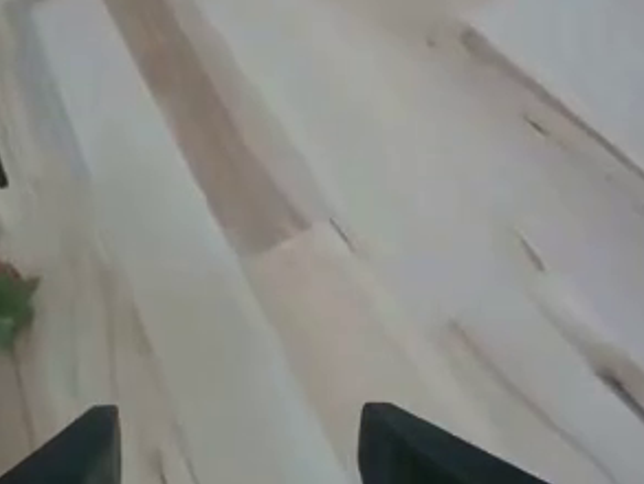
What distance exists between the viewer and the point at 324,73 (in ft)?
1.089

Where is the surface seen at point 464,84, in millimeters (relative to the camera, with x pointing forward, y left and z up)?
(307, -54, 61)

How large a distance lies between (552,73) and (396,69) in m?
0.060

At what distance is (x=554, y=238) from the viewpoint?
0.255 meters

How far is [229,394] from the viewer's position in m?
0.242

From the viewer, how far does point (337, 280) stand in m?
0.262

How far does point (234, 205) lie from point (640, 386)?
156 mm

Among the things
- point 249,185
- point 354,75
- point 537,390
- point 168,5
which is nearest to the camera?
point 537,390

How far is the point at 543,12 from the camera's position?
322 millimetres

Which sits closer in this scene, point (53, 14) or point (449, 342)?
point (449, 342)

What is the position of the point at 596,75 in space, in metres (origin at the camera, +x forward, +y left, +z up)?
(0.294, -0.098, 0.060)

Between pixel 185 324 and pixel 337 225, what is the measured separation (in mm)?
68

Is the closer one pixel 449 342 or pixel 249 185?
pixel 449 342

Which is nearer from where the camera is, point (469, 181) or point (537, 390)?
point (537, 390)

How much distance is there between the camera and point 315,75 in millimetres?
333

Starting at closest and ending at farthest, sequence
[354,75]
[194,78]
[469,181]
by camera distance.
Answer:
1. [469,181]
2. [354,75]
3. [194,78]

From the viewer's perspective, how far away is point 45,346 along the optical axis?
0.891 ft

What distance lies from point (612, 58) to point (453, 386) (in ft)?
0.479

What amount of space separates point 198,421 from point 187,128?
14.9 centimetres

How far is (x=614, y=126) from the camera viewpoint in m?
0.278

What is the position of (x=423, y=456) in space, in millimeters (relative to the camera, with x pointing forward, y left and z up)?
(86, -12, -25)

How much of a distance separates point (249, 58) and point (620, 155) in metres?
0.169

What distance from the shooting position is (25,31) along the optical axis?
0.425m
